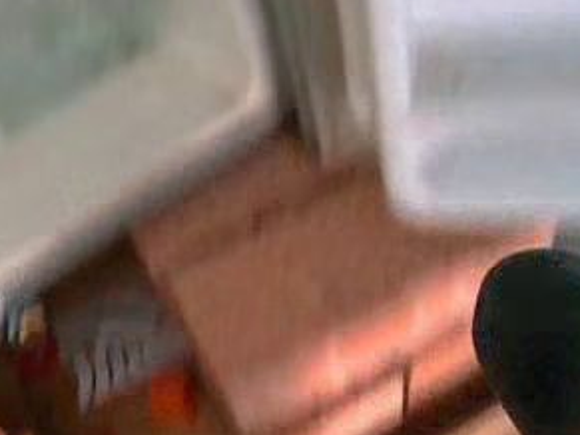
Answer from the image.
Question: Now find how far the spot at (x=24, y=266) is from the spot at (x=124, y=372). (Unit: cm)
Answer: 21.3 centimetres

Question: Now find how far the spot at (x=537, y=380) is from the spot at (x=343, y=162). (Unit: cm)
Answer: 38.5 centimetres

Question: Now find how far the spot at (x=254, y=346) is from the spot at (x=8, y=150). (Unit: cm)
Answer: 18.9 centimetres

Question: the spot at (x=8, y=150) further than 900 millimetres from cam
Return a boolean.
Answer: false

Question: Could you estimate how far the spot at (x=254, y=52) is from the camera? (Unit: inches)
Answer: 17.3 inches

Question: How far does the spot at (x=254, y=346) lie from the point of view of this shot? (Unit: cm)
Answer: 43.5 centimetres

